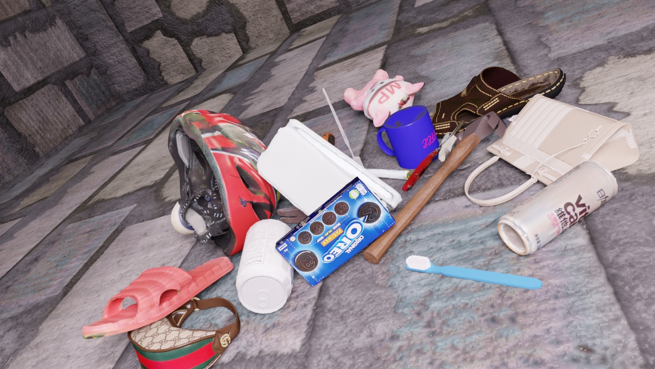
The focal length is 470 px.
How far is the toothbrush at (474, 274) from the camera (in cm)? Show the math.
Opposite edges: (405, 261), (542, 283)
Actual size across the view ≈ 16.3 cm
Size in the image = sqrt((542 - 405)^2 + (283 - 261)^2) = 139 px
Depth = focal length * actual size / size in the image = 470 * 16.3 / 139 = 55.1 cm
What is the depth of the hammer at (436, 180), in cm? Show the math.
Opposite edges: (497, 116), (363, 254)
Actual size across the view ≈ 29.0 cm
Size in the image = sqrt((497 - 363)^2 + (254 - 116)^2) = 192 px
Depth = focal length * actual size / size in the image = 470 * 29.0 / 192 = 71.0 cm
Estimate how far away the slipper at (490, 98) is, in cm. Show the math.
Opposite edges: (430, 115), (565, 76)
Actual size across the view ≈ 25.1 cm
Size in the image = sqrt((565 - 430)^2 + (115 - 76)^2) = 141 px
Depth = focal length * actual size / size in the image = 470 * 25.1 / 141 = 83.7 cm
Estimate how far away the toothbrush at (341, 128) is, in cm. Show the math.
Opposite edges: (322, 89), (361, 165)
Actual size across the view ≈ 15.6 cm
Size in the image = sqrt((361 - 322)^2 + (165 - 89)^2) = 85 px
Depth = focal length * actual size / size in the image = 470 * 15.6 / 85 = 86.3 cm
